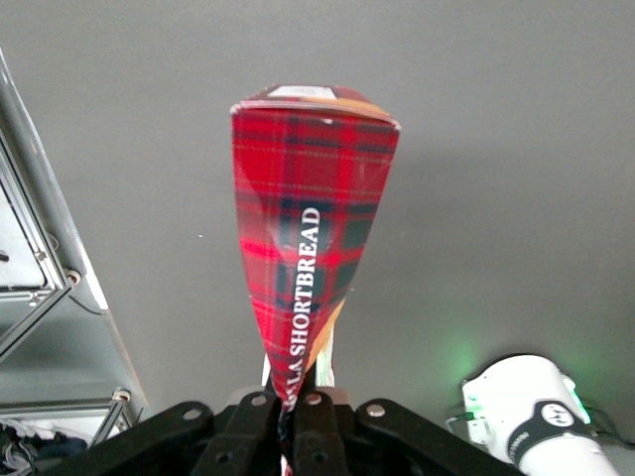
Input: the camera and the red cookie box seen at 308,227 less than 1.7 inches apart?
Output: no
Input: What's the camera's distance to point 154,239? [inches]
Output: 22.3 inches
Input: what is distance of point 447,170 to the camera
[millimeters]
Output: 512 millimeters
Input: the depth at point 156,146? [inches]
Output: 19.8 inches
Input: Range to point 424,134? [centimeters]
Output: 49.0 centimeters
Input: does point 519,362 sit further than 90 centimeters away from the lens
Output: no
